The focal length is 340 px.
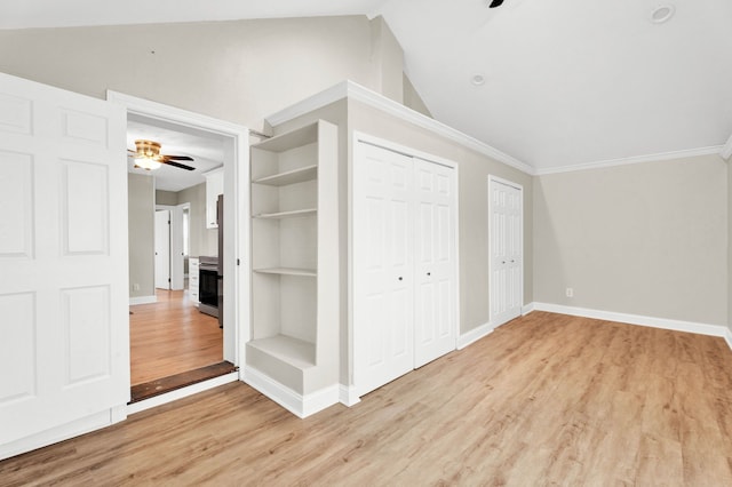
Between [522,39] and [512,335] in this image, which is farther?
[512,335]

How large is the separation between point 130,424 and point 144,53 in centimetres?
252

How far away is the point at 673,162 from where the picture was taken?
4.55m

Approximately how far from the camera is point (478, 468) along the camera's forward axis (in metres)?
1.81

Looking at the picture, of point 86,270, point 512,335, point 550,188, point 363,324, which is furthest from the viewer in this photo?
point 550,188

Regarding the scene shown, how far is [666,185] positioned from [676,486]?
4.35 metres

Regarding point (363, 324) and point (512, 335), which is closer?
point (363, 324)

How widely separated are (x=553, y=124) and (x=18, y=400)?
5687mm

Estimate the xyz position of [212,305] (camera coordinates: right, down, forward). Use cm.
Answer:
(-242, 98, 534)

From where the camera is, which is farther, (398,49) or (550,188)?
(550,188)

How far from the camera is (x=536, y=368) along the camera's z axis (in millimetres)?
3189

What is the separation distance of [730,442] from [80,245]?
4.06 metres

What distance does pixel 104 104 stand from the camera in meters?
2.12

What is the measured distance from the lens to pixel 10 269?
182 cm

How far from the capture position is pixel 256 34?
9.63ft

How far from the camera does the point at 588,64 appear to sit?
142 inches

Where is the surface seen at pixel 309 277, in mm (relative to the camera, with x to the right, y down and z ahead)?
(-450, 268, 2699)

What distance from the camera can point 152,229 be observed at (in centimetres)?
652

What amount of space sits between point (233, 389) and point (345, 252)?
4.75 ft

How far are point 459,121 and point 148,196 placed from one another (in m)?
5.79

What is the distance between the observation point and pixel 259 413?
2.36 m

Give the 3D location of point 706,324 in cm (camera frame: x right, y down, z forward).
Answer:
(435, 103, 434)

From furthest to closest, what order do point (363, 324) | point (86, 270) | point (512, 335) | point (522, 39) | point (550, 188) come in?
point (550, 188) > point (512, 335) > point (522, 39) > point (363, 324) > point (86, 270)
